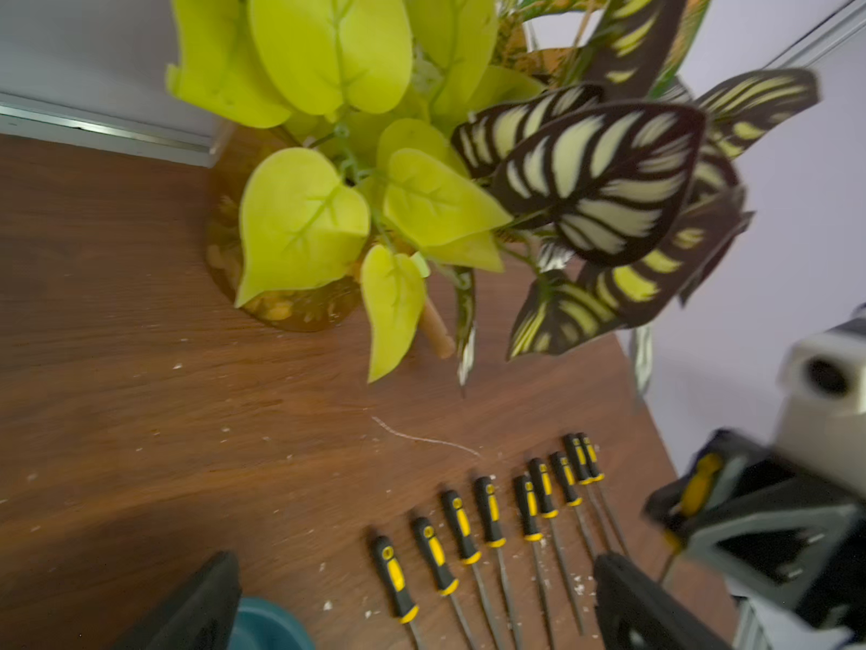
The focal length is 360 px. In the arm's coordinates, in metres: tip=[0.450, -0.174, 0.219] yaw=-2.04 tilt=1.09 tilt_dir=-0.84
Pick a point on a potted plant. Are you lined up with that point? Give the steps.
Potted plant: pixel (452, 150)
Spot straight below the gripper: (240, 567)
Offset right in the image ≈ 0.002 m
Offset up in the image ≈ 0.130 m
Image right, in the arm's axes = (cos(yaw), sin(yaw)) = (cos(-2.04), sin(-2.04)) = (-0.452, -0.892)
Image up, in the arm's axes = (-sin(yaw), cos(yaw)) = (0.892, -0.452)
Move = offset right * image right + offset up * image up = 0.002 * (-0.452, -0.892) + 0.130 * (0.892, -0.452) = (0.115, -0.061) m
Target = tip + move = (0.450, -0.174) + (0.115, -0.061) = (0.565, -0.235) m
Distance to move = sqrt(0.115^2 + (-0.061)^2) = 0.130 m
Lined up (within 0.02 m)? 0.130 >= 0.02, so no
